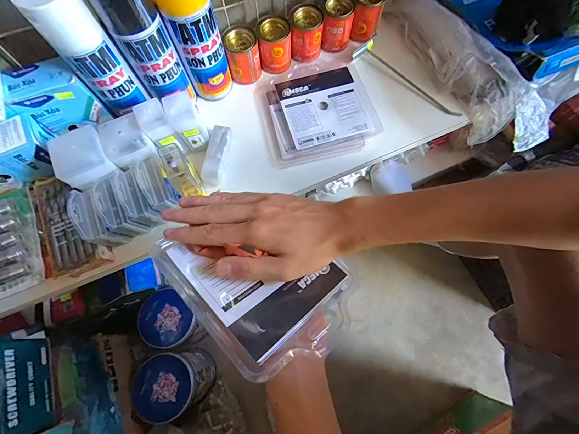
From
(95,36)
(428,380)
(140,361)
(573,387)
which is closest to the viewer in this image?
(573,387)

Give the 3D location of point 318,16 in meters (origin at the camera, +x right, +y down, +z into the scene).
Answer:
(0.047, -0.328, 0.464)

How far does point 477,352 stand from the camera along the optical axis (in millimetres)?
674

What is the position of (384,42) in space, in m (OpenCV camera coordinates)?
(0.182, -0.336, 0.548)

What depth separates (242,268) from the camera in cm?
25.1

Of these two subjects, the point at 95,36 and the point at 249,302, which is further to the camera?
the point at 95,36

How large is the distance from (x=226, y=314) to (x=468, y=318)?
696mm

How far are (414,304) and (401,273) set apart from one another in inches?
3.24

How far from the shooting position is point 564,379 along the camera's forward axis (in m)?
0.30

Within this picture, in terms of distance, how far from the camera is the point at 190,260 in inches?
10.49

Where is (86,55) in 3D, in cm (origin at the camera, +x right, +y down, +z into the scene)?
(-24.3, -19.4, 34.2)

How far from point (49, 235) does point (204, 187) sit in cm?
21.3

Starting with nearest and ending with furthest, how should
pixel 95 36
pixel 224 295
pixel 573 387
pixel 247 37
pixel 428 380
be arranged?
pixel 224 295 → pixel 573 387 → pixel 95 36 → pixel 247 37 → pixel 428 380

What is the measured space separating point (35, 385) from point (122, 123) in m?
0.37

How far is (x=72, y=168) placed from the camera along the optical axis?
0.36 metres

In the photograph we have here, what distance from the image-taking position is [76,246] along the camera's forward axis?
1.259 feet

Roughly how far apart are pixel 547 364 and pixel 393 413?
42.9cm

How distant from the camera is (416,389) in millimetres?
660

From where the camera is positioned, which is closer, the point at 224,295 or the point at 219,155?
the point at 224,295

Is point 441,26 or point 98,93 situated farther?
point 441,26

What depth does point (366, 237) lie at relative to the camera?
0.26 m

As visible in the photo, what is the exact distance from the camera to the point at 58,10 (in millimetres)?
302

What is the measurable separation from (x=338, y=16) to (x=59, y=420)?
2.397 ft
